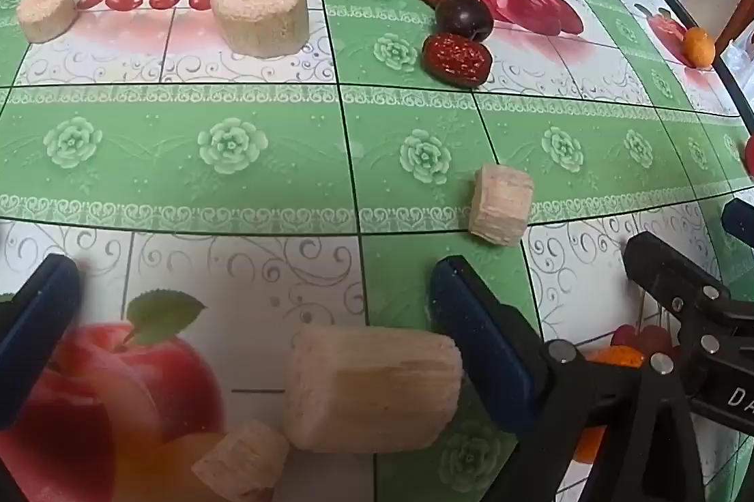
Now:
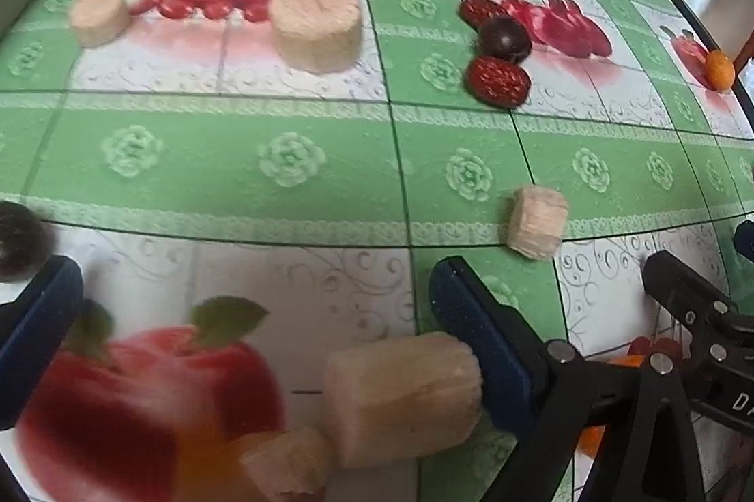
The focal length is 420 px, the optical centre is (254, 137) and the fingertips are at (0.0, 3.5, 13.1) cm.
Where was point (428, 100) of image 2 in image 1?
[380, 80]
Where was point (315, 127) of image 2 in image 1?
[259, 112]
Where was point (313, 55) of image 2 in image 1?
[256, 38]
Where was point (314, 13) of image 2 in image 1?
out of view
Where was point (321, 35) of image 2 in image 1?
[262, 16]
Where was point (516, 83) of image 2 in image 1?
[476, 60]
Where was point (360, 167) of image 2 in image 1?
[306, 151]
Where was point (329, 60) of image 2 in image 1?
[273, 43]
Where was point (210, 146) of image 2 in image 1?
[150, 136]
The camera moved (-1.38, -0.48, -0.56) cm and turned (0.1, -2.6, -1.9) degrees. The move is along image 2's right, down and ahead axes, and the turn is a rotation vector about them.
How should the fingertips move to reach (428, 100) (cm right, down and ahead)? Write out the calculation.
Same point in image 1: (380, 80)
Lens distortion: too large to triangulate
Depth: about 16.1 cm
Right of the camera: about 7.1 cm
Down from the camera: about -1.5 cm
Offset = (right, down, depth) - fingertips = (7.1, -1.5, 16.1) - (0.0, 3.5, 13.1) = (7.1, -5.0, 3.0) cm
Between the fingers? no
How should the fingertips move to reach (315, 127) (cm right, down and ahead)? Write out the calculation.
Same point in image 1: (259, 112)
Lens distortion: small
With the camera's turn undone = (259, 112) rotated by (-0.1, 2.6, 1.9) degrees = (279, 113)
Shift in x = 279 - 315 = -36 px
Pixels from centre = 279 - 254 = 25 px
Depth = (focal length * move right - pixels from centre * move ahead) / shift = (420 * (-1.38) - 25 * (-0.56)) / (-36) = (-579.6 - (-14)) / (-36) = -565.6 / (-36) = 15.7 cm
Right of the camera = (x - centre x) * depth / focal length = (315 - 254) * 15.7 / 420 = 2.3 cm
Down from the camera = (y - centre y) * depth / focal length = (127 - 137) * 15.7 / 420 = -0.4 cm
Offset = (right, down, depth) - fingertips = (2.3, -0.4, 15.7) - (0.0, 3.5, 13.1) = (2.3, -3.9, 2.6) cm
Between the fingers? no
